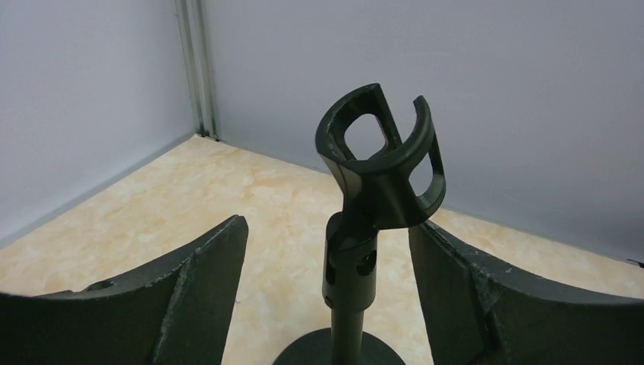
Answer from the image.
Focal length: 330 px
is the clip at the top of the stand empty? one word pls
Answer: Yes
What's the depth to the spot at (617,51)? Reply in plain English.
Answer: Maybe 0.322 m.
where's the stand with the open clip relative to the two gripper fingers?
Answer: The stand is between the two gripper fingers.
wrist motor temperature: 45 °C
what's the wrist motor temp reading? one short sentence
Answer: The wrist motor temperature is 45 °C.
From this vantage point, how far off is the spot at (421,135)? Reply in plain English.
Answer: Looks like 0.104 m.
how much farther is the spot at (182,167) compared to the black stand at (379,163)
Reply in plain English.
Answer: It's 0.348 m farther away.
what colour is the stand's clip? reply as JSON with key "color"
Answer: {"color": "black"}
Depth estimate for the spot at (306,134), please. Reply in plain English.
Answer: Maybe 0.515 m.
